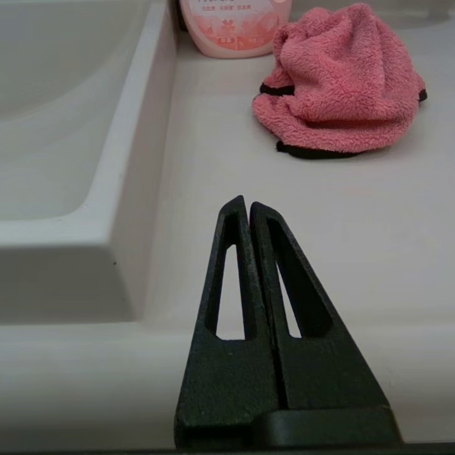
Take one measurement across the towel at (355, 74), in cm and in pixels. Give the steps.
Physical size ≈ 12.1 cm
Edge pixels: (265, 128), (404, 45)
Apparent size = √((404 − 265)² + (128 − 45)²) = 162 px
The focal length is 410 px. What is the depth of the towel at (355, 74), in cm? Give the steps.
Depth = focal length × physical size ÷ apparent size = 410 × 12.1 ÷ 162 = 30.6 cm
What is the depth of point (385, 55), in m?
0.302
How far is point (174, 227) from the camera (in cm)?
25.7
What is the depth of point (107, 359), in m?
0.192
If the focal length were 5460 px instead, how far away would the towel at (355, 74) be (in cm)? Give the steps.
Depth = focal length × physical size ÷ apparent size = 5460 × 12.1 ÷ 162 = 407.8 cm
